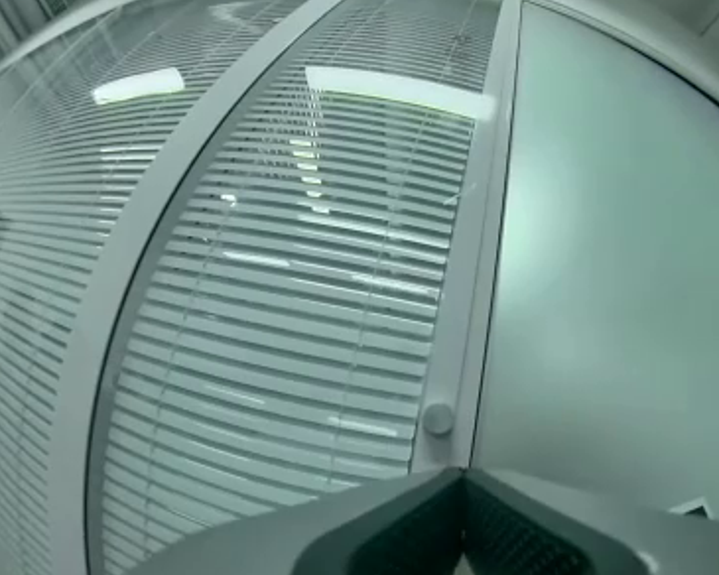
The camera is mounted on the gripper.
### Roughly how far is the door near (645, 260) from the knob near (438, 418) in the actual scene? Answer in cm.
roughly 36.8 cm

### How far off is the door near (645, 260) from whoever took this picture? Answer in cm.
Maybe 29.2 cm.

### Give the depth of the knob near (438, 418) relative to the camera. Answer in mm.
The knob near (438, 418) sits about 264 mm away.

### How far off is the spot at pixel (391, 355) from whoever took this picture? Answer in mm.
299 mm from the camera.

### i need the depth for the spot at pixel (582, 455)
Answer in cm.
That's 22.5 cm.

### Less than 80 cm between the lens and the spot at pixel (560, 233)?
Yes.

